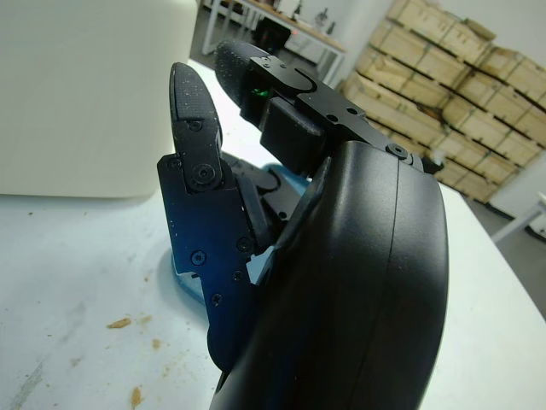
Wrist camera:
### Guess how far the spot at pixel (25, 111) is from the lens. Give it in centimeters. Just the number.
14.5

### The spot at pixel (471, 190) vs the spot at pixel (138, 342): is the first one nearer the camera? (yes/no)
No.

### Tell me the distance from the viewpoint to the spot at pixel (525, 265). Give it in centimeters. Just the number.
231.6

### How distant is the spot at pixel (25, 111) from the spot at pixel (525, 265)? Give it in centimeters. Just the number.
339.8

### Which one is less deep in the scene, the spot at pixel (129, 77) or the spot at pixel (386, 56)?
spot at pixel (129, 77)

